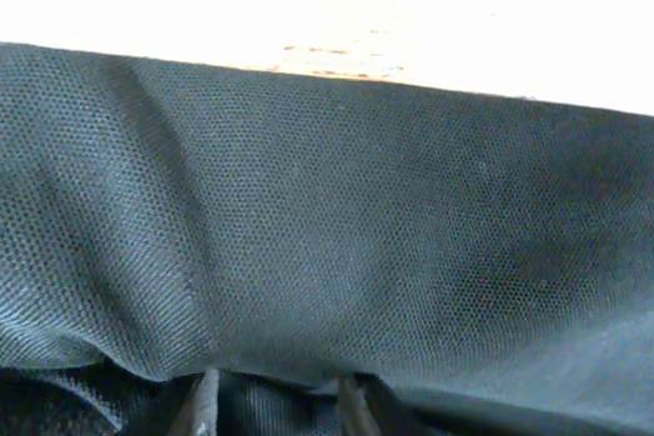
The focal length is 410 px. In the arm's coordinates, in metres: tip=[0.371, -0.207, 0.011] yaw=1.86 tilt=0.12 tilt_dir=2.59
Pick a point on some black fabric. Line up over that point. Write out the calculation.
Black fabric: at (161, 219)
Where the gripper would land: (276, 369)
Error right in the image ≈ -0.021 m
Error up in the image ≈ 0.041 m
Image right, in the arm's axes = (cos(yaw), sin(yaw)) = (cos(1.86), sin(1.86)) = (-0.285, 0.958)
Image up, in the arm's axes = (-sin(yaw), cos(yaw)) = (-0.958, -0.285)
Move = error right × image right + error up × image up = -0.021 × (-0.285, 0.958) + 0.041 × (-0.958, -0.285) = (-0.033, -0.032) m
New position = tip + move = (0.371, -0.207) + (-0.033, -0.032) = (0.338, -0.239) m
Distance to move = √((-0.033)² + (-0.032)²) = 0.046 m
Lined up before the move (within 0.02 m)? 0.046 ≥ 0.02, so no
